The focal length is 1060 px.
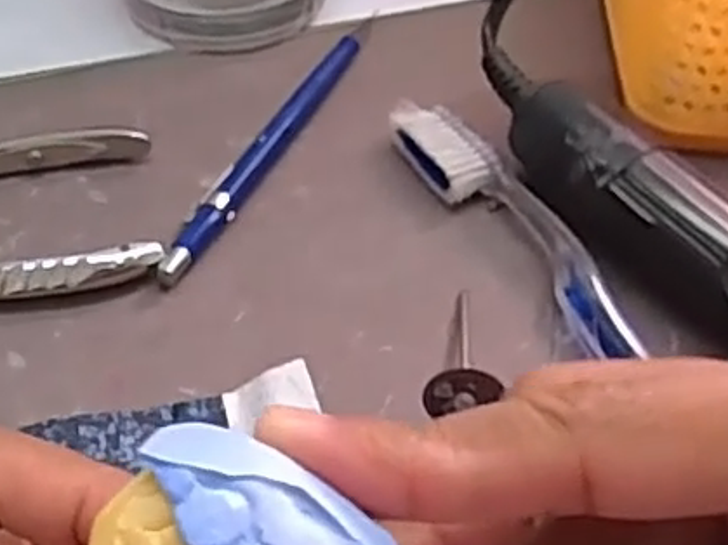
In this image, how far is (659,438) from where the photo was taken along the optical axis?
13.6 cm

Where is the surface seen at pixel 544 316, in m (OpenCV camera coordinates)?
(0.046, 0.012, 0.285)

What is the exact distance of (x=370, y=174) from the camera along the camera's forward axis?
1.054 ft

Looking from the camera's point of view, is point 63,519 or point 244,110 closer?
point 63,519

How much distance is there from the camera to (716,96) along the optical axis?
0.320 meters

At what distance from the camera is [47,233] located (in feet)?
0.973

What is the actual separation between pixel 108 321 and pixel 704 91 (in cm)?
17.9

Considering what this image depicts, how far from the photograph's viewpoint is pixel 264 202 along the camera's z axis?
12.17 inches

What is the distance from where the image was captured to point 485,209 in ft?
1.025

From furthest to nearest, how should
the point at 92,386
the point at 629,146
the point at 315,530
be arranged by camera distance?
the point at 629,146, the point at 92,386, the point at 315,530

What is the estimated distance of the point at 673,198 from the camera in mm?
281

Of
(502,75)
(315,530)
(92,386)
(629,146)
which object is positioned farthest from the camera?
(502,75)

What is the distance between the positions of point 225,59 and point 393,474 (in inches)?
9.75

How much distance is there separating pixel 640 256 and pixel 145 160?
145 mm

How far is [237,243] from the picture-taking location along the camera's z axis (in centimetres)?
29.6

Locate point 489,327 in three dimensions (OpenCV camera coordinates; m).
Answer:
(0.031, 0.014, 0.278)

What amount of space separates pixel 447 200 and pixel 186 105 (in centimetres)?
9.1

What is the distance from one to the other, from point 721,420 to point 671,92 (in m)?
0.204

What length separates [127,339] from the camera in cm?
27.2

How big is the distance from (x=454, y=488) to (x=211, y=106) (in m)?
0.226

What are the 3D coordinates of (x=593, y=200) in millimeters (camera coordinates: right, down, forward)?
(58, -18, 288)

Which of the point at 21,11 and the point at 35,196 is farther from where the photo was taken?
the point at 21,11

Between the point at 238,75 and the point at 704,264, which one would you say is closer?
the point at 704,264
